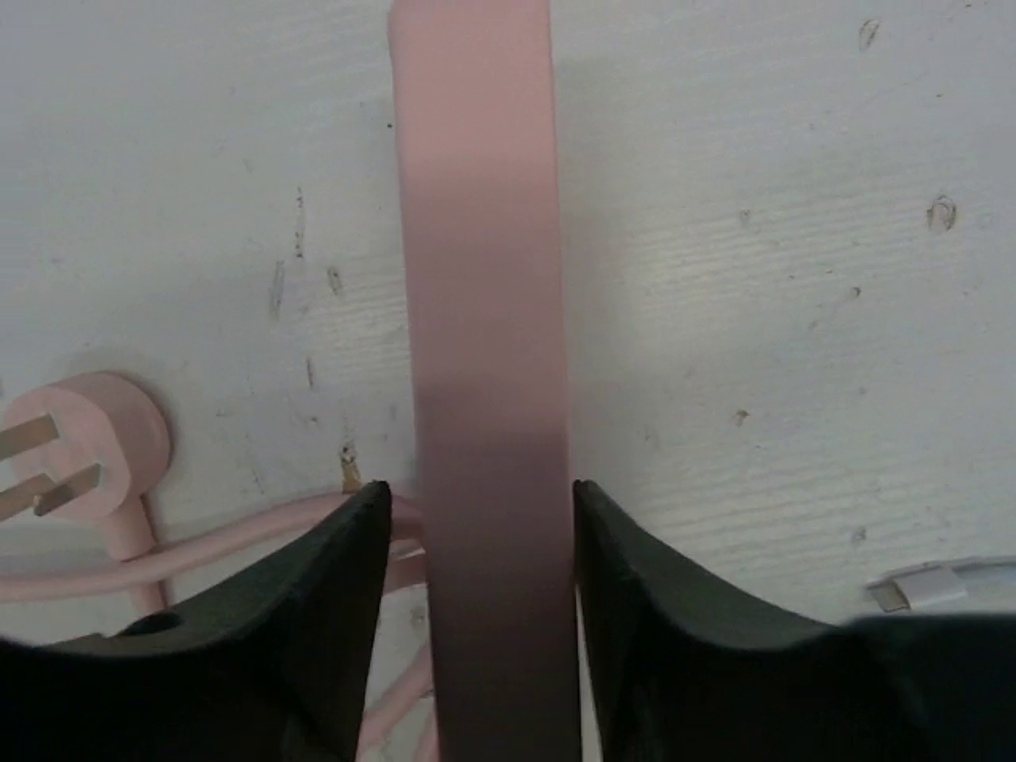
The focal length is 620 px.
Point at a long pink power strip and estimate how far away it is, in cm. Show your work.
Position in the image: (470, 59)
Edge pixels: (415, 384), (565, 376)
Apparent span = sqrt((565 - 415)^2 + (384 - 376)^2) = 150 px
Real span ≈ 2.8 cm
Distance = focal length * real span / apparent span = 620 * 2.8 / 150 = 11.6 cm
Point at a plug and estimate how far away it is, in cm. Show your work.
Position in the image: (86, 445)
Edge pixels: (72, 519), (97, 373)
Apparent span = sqrt((97 - 72)^2 + (519 - 373)^2) = 148 px
Real span ≈ 3.8 cm
Distance = focal length * real span / apparent span = 620 * 3.8 / 148 = 15.9 cm
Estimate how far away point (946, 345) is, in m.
0.151
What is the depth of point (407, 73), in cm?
10.8
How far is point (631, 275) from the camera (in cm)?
15.4
